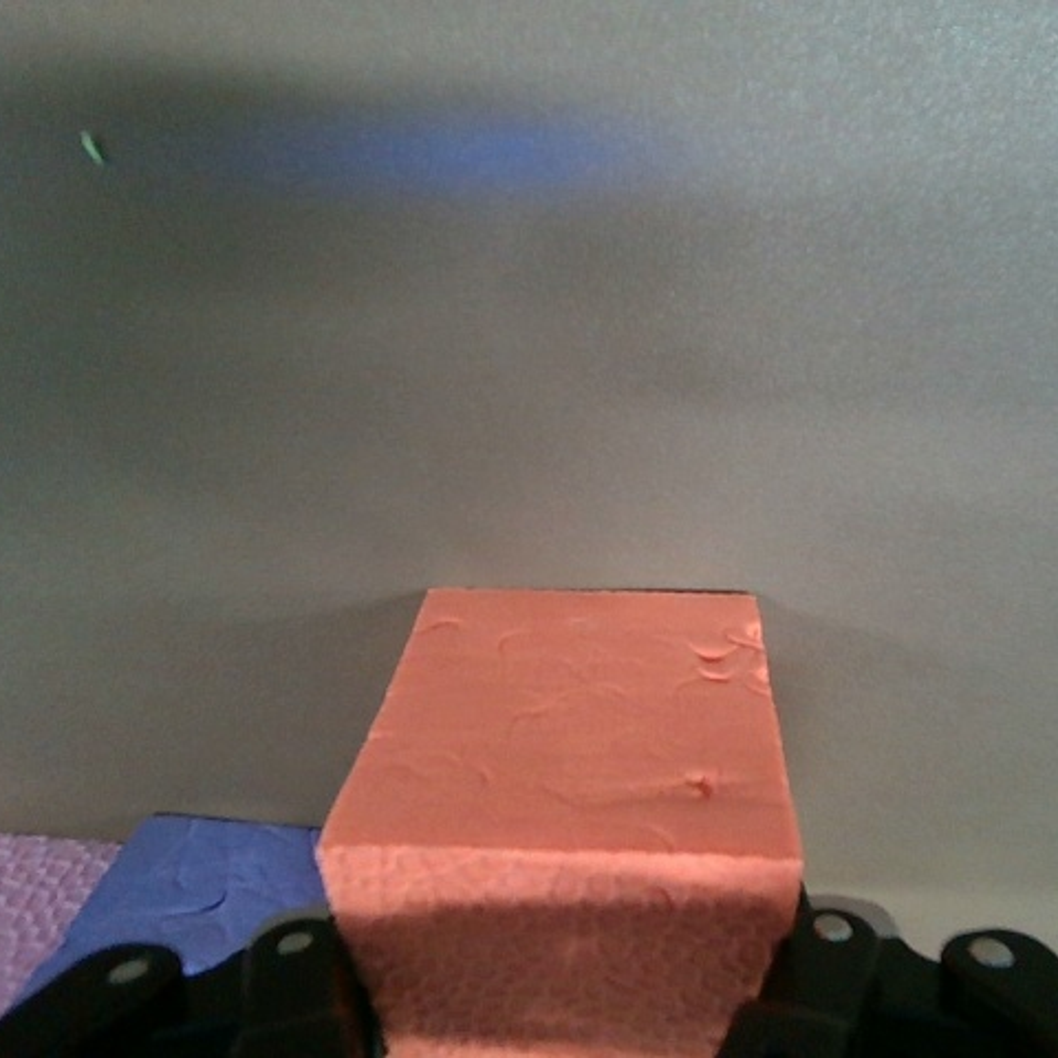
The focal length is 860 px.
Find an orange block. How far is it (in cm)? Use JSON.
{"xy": [558, 854], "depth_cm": 9.8}
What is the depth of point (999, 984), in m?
0.099
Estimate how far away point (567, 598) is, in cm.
15.1
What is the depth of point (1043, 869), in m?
0.189
